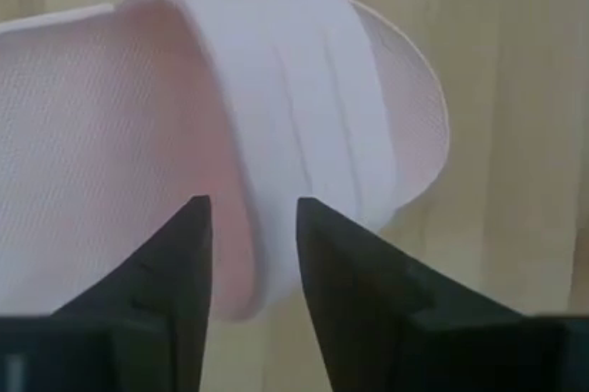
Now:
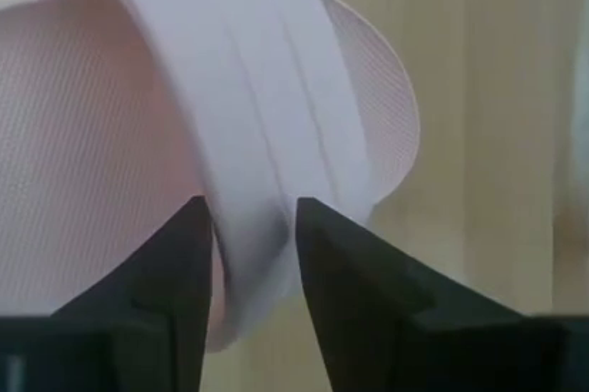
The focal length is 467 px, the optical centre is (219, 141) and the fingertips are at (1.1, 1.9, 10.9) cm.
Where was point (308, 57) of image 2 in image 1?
[349, 70]
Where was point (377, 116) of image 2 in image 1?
[407, 126]
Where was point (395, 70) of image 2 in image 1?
[428, 80]
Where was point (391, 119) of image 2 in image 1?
[420, 129]
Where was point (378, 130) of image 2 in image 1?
[408, 140]
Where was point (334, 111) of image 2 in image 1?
[369, 121]
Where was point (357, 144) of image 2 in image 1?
[387, 152]
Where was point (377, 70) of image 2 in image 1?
[410, 81]
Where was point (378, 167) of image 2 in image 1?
[403, 174]
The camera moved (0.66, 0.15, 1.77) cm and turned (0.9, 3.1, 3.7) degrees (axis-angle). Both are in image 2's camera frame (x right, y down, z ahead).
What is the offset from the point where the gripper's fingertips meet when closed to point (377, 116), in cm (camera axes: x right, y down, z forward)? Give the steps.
Same point in image 1: (407, 126)
Lens distortion: small
With the camera's turn undone = (407, 126) rotated by (-0.9, -3.1, -3.7) degrees = (377, 123)
Parallax in y = 123 - 116 = 7 px, too small to triangulate
Depth ≈ 17.2 cm
Right of the camera = (x - centre x) * depth / focal length = (377 - 219) * 17.2 / 467 = 5.8 cm
Down from the camera = (y - centre y) * depth / focal length = (116 - 141) * 17.2 / 467 = -0.9 cm
From the fingertips = (right, down, depth) - fingertips = (5.8, -0.9, 17.2) - (1.1, 1.9, 10.9) = (4.7, -2.8, 6.3) cm
Between the fingers? no
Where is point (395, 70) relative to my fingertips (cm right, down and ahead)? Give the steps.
Same point in image 1: (428, 80)
Lens distortion: small
With the camera's turn undone = (428, 80) rotated by (-0.9, -3.1, -3.7) degrees = (394, 76)
Parallax in y = 76 - 70 = 6 px, too small to triangulate
Depth ≈ 17.4 cm
Right of the camera = (x - centre x) * depth / focal length = (395 - 219) * 17.4 / 467 = 6.6 cm
Down from the camera = (y - centre y) * depth / focal length = (70 - 141) * 17.4 / 467 = -2.6 cm
From the fingertips = (right, down, depth) - fingertips = (6.6, -2.6, 17.4) - (1.1, 1.9, 10.9) = (5.5, -4.5, 6.5) cm
Between the fingers? no
